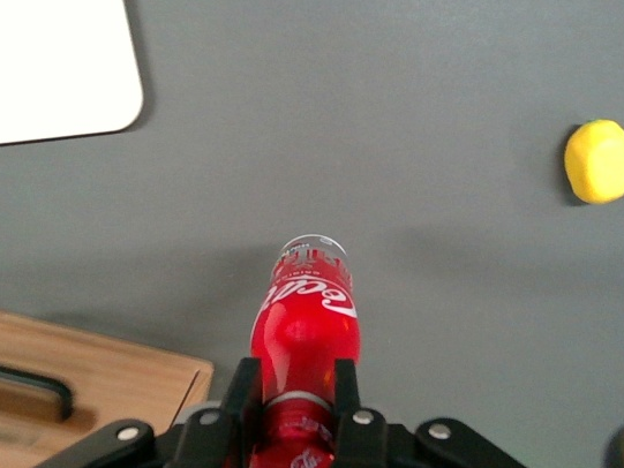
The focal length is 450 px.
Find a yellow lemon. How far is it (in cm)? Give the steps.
Pixel: (598, 160)
Edge pixels: (598, 120), (598, 203)
Apparent span = 203 - 120 = 83 px
True span ~ 7.8 cm
Distance from the camera = focal length * true span / apparent span = 450 * 7.8 / 83 = 42.3 cm
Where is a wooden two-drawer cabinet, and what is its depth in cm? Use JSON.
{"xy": [49, 387], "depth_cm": 36.1}
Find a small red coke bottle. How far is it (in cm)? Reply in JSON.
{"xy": [306, 323], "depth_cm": 18.7}
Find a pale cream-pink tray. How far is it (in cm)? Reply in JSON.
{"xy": [27, 46], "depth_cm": 40.6}
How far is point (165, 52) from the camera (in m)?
0.41
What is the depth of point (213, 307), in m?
0.48
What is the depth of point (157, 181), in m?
0.45
